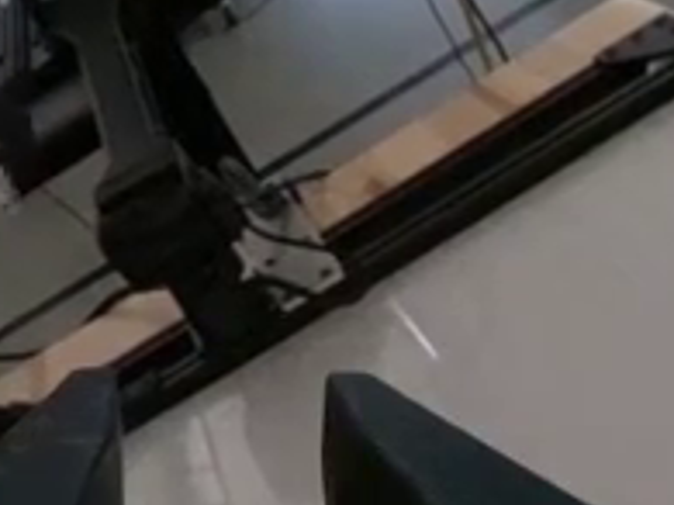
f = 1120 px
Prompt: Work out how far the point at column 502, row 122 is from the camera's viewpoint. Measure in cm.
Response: 87 centimeters

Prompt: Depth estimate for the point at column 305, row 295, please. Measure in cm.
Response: 80 centimeters

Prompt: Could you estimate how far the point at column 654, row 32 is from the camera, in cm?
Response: 86 centimeters

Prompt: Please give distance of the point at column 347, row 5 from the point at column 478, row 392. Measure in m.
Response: 3.12 meters

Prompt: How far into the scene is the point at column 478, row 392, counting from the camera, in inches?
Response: 26 inches

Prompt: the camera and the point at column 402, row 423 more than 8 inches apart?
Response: no

